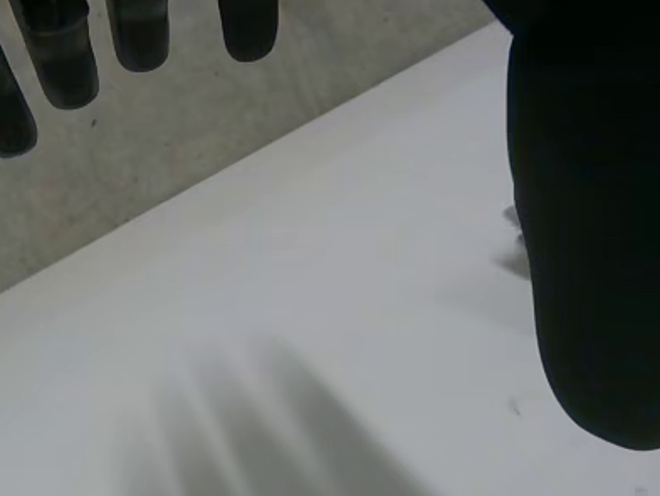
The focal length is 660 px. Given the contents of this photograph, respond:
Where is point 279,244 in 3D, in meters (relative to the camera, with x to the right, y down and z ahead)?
(-0.033, -0.002, 0.430)

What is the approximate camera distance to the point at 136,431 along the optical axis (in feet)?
0.98

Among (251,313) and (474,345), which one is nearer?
(474,345)

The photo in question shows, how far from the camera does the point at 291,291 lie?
1.183ft

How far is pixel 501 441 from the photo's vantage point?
20.4cm

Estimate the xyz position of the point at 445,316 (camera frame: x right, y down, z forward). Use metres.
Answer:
(0.048, 0.029, 0.278)

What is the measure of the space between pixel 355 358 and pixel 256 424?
0.164 feet

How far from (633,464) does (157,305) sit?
12.54 inches

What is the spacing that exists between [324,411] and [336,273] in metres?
0.12

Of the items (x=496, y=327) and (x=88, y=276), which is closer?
(x=496, y=327)

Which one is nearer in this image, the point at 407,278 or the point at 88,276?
the point at 407,278

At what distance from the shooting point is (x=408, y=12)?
734 mm

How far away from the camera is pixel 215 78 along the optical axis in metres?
0.67

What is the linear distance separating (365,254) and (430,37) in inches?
18.06

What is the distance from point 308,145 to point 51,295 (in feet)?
0.89

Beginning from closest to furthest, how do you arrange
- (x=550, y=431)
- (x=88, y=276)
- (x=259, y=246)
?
1. (x=550, y=431)
2. (x=259, y=246)
3. (x=88, y=276)

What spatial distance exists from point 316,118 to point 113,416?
0.47 m

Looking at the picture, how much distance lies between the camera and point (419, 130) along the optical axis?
1.719ft

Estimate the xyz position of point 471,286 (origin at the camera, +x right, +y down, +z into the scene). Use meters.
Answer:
(0.060, 0.017, 0.290)

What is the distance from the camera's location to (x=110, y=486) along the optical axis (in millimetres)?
267

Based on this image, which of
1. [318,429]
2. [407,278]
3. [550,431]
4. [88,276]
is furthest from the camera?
[88,276]

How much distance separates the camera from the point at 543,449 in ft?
0.64

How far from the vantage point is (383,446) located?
223mm
